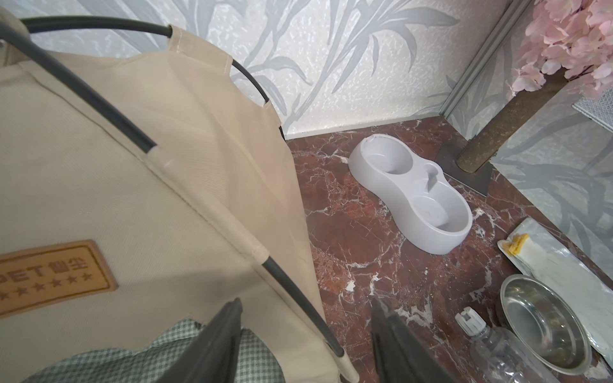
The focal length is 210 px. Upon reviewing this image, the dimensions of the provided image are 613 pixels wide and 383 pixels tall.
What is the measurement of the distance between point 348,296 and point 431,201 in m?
0.30

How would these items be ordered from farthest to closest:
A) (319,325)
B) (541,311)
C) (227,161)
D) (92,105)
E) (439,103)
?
(439,103) → (541,311) → (227,161) → (319,325) → (92,105)

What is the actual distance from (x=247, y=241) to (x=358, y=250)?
355 mm

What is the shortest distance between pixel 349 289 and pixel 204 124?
0.34 meters

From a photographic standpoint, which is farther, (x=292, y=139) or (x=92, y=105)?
(x=292, y=139)

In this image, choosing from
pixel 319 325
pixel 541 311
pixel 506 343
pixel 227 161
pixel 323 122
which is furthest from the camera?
pixel 323 122

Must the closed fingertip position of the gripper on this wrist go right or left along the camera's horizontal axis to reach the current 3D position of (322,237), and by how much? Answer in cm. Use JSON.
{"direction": "right", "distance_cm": 3.5}

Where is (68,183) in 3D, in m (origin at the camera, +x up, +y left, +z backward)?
(0.003, 0.109, -0.099)

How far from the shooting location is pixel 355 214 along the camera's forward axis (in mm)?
469

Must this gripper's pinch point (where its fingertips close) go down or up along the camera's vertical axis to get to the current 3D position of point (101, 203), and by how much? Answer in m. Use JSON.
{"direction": "up", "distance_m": 0.045}

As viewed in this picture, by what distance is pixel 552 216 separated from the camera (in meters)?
0.58

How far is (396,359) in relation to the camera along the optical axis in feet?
0.22

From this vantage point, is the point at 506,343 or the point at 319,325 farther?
the point at 506,343

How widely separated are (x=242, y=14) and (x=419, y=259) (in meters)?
0.54

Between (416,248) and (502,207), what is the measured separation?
0.962 feet

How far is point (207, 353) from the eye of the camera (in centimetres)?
6.6

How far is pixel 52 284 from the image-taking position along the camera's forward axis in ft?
0.34

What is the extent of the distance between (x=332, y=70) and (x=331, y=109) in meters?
0.10

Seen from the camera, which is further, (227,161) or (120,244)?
(227,161)

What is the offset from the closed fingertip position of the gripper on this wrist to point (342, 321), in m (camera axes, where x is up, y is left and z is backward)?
(-0.149, -0.060, -0.253)

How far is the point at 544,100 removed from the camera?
0.43 metres

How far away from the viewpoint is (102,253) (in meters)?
0.10

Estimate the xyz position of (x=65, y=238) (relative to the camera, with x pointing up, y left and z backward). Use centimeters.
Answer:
(-2.1, 11.1, -9.9)

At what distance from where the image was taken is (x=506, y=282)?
37.9 cm

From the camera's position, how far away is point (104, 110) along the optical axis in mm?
90

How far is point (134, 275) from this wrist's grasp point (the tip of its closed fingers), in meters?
0.09

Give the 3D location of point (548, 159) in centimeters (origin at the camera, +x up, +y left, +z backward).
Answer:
(7.7, -64.9, -57.2)
